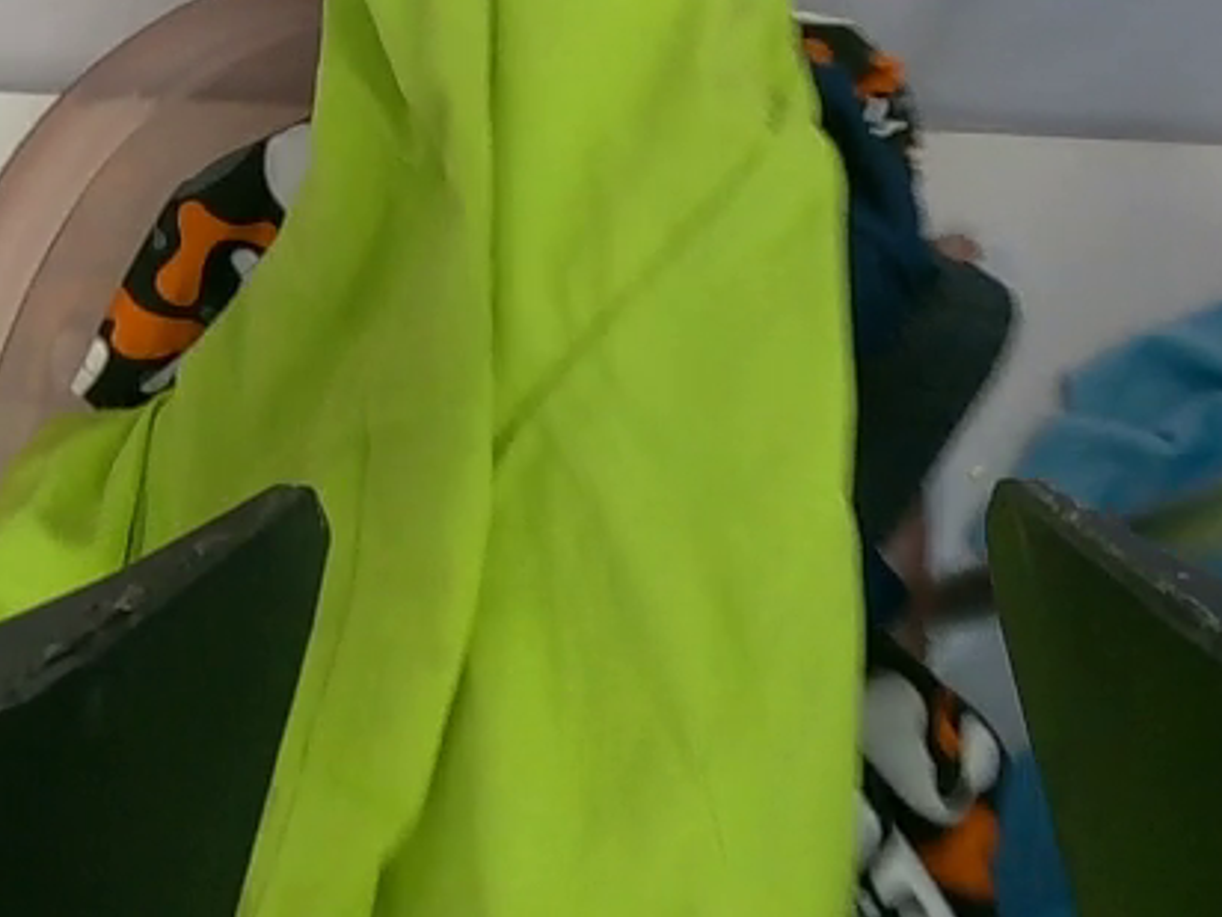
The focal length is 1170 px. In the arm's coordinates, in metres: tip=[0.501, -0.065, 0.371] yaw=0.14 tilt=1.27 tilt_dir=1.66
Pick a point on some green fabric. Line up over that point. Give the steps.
Green fabric: at (567, 538)
Going straight down, the gripper lands at: (564, 649)
Offset right in the image: about 0.000 m
Offset up in the image: about 0.026 m
Image right, in the arm's axes = (cos(yaw), sin(yaw)) = (cos(0.14), sin(0.14)) = (0.990, 0.140)
Image up, in the arm's axes = (-sin(yaw), cos(yaw)) = (-0.140, 0.990)
Move = offset right * image right + offset up * image up = 0.000 * (0.990, 0.140) + 0.026 * (-0.140, 0.990) = (-0.004, 0.026) m
Target = tip + move = (0.501, -0.065) + (-0.004, 0.026) = (0.497, -0.039) m
Length of the move = sqrt((-0.004)^2 + 0.026^2) = 0.026 m
Lined up before moving (within 0.02 m)? 0.026 >= 0.02, so no
